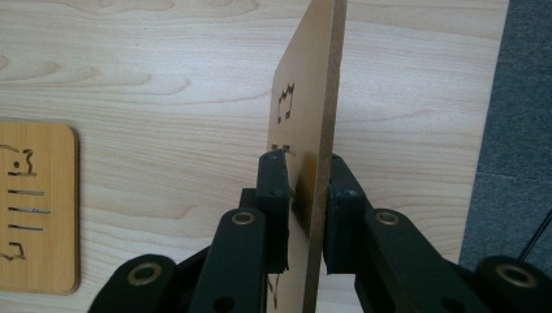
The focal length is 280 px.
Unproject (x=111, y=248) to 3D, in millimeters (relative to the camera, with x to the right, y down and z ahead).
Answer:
(-137, 77, 235)

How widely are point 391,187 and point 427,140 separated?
1.62 inches

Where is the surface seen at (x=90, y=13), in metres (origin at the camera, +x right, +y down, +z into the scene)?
(-0.151, -0.116, 0.229)

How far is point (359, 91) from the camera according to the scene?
202 millimetres

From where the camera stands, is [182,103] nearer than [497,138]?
Yes

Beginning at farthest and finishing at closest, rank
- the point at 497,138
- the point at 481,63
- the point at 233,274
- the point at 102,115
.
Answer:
the point at 497,138 → the point at 102,115 → the point at 481,63 → the point at 233,274

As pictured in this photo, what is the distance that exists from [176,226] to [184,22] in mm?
160

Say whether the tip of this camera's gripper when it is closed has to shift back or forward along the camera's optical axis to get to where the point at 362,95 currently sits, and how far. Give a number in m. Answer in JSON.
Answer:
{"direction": "forward", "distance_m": 0.089}

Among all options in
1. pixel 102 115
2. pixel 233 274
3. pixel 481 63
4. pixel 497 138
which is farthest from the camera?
pixel 497 138

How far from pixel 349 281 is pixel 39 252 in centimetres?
25.6

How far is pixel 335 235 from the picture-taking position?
7.5cm

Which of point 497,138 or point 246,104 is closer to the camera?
point 246,104

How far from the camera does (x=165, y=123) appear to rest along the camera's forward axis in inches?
8.80

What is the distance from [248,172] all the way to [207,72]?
8.3cm

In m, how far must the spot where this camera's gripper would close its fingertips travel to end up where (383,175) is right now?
0.113

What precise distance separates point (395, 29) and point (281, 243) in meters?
0.182

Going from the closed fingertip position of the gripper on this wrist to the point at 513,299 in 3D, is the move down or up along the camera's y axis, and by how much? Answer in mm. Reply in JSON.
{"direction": "down", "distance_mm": 19}

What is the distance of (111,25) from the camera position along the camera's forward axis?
0.745 ft

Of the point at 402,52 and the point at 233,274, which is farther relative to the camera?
the point at 402,52

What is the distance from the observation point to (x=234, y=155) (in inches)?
8.54

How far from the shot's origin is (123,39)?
0.226m

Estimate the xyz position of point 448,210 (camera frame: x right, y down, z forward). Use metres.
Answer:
(0.121, 0.038, 0.197)

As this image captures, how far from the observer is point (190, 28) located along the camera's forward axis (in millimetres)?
217

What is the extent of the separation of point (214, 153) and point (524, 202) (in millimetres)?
968

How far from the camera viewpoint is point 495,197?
0.814 meters

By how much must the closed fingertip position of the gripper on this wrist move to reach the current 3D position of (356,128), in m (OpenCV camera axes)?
(0.049, -0.026, 0.091)

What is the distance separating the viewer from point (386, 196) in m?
0.203
